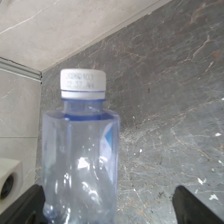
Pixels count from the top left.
which nearer the spot at pixel (214, 119) or the spot at pixel (126, 45): The spot at pixel (214, 119)
measured depth of the spot at pixel (222, 79): 23.5 centimeters
the spot at pixel (190, 52) camera range: 26.9 centimeters
